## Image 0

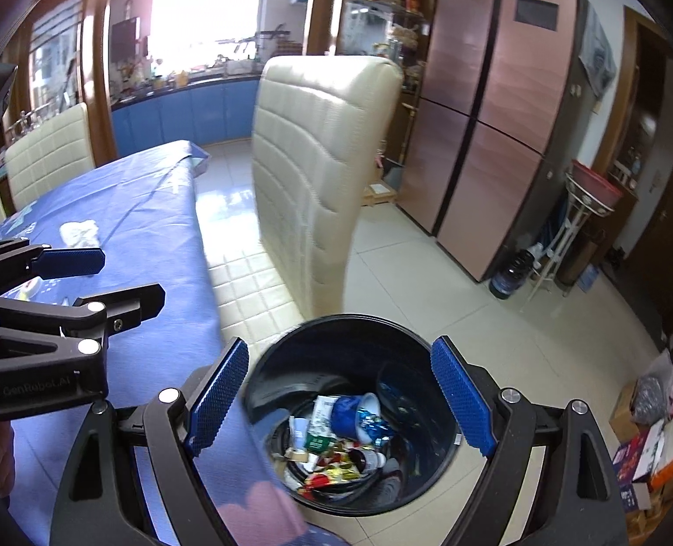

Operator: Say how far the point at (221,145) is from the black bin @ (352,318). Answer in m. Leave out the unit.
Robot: 3.04
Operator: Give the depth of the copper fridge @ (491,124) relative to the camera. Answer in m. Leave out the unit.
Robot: 0.97
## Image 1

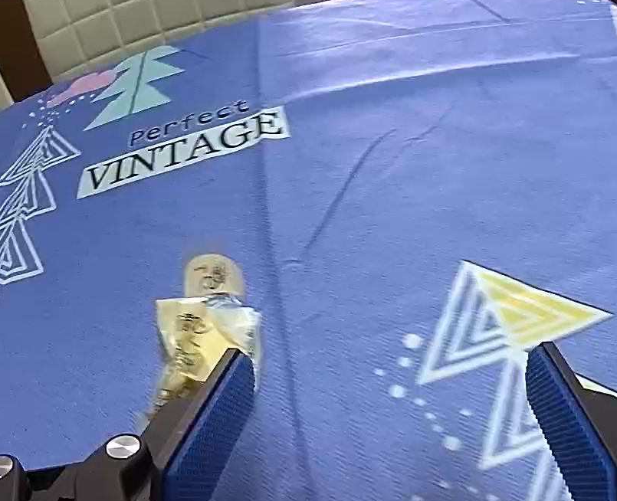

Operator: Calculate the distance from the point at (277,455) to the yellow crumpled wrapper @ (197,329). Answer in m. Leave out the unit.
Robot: 0.07
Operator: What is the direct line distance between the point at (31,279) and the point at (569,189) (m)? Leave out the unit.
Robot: 0.36
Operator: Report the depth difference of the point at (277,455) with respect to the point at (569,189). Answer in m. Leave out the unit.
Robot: -0.05
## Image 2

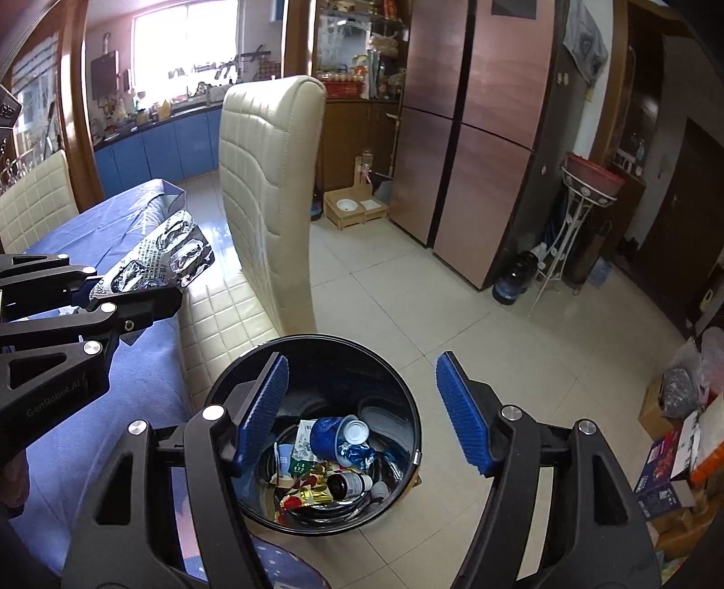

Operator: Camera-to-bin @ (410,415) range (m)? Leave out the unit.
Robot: 0.26
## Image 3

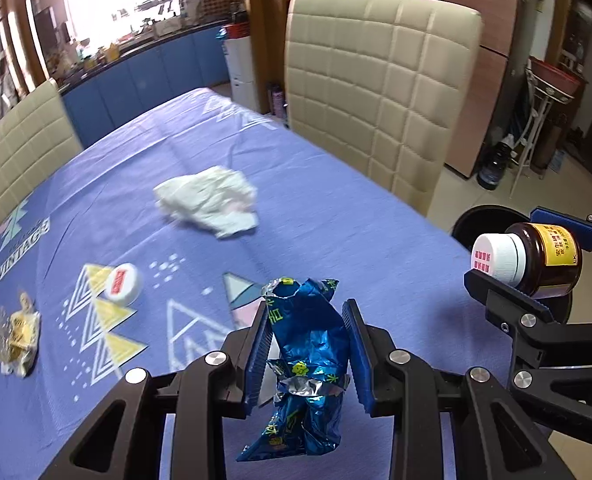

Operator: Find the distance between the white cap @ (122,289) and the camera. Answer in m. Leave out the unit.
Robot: 0.20
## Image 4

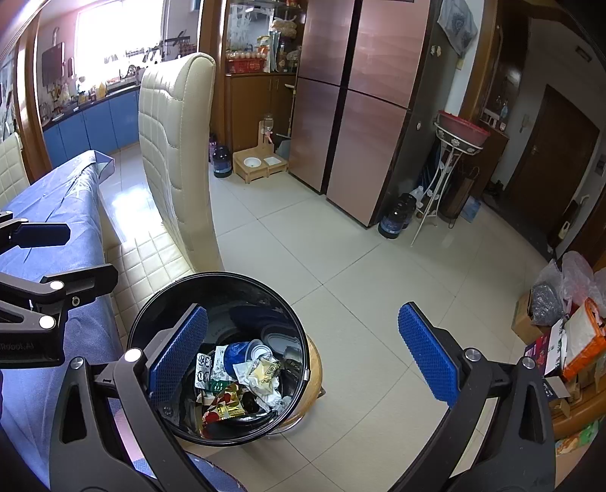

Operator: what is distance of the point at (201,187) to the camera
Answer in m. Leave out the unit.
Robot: 0.32
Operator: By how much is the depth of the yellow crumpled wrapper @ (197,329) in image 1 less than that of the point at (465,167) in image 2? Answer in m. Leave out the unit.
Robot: 0.98
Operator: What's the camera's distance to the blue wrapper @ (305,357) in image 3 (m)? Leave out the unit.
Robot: 0.09
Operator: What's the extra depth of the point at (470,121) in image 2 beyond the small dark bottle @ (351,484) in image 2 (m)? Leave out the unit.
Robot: 0.70
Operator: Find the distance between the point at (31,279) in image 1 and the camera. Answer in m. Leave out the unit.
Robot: 0.29
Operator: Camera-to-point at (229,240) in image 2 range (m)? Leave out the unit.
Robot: 1.69
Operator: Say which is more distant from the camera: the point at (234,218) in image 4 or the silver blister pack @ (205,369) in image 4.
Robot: point at (234,218) in image 4
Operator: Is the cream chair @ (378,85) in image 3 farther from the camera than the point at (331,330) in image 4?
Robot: No.
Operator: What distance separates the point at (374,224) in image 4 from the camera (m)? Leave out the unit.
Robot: 1.53
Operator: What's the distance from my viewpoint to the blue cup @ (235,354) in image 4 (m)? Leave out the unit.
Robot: 0.36
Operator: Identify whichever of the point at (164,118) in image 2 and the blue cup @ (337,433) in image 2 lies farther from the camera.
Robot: point at (164,118) in image 2
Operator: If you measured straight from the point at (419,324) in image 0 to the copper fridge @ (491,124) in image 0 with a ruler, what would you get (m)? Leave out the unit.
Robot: 1.02
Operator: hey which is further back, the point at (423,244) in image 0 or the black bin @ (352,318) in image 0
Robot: point at (423,244) in image 0
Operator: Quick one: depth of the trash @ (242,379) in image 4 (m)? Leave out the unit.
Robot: 0.33
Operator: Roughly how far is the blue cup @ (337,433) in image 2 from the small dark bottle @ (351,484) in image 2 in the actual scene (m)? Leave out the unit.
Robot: 0.09
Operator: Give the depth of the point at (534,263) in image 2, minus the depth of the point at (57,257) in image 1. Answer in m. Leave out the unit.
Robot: 1.05
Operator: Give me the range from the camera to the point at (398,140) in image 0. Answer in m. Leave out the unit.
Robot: 1.80
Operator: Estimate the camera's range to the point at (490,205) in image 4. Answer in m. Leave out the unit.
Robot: 2.16
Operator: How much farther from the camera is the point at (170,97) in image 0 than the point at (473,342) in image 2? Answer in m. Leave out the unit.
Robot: 0.83
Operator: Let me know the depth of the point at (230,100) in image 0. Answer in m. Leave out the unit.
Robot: 2.38
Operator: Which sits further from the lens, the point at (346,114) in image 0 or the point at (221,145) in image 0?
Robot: point at (221,145) in image 0
